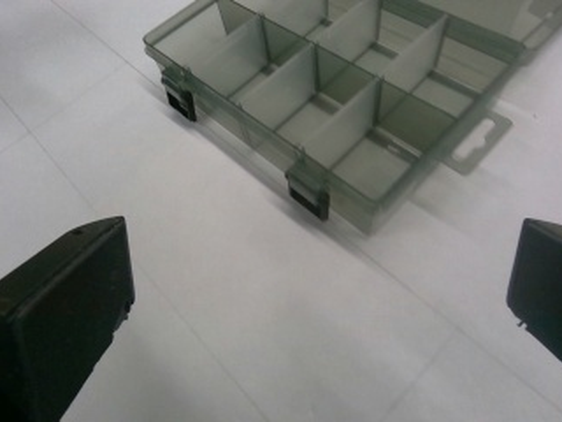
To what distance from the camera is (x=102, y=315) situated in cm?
7.7

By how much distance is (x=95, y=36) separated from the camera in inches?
13.15

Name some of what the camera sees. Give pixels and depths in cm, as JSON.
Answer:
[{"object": "box", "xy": [334, 97], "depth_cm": 25.2}]

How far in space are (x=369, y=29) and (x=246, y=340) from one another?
0.708ft

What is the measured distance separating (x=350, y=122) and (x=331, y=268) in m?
0.081

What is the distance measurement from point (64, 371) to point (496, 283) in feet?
0.624

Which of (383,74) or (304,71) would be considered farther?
(304,71)

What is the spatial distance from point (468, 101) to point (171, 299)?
217 mm

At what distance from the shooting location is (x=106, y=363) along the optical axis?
20.0cm

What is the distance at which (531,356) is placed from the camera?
172mm

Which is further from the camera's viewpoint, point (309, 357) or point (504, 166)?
point (504, 166)

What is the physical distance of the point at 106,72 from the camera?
1.012 feet

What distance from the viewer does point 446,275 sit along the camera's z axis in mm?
194

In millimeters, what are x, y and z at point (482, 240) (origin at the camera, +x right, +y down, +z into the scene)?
(106, 15, 200)

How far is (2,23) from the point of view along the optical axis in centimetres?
36.3

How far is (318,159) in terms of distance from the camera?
21.1cm

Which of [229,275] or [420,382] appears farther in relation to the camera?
[229,275]

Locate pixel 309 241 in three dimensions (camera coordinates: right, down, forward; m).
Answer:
(0.016, 0.017, 0.214)
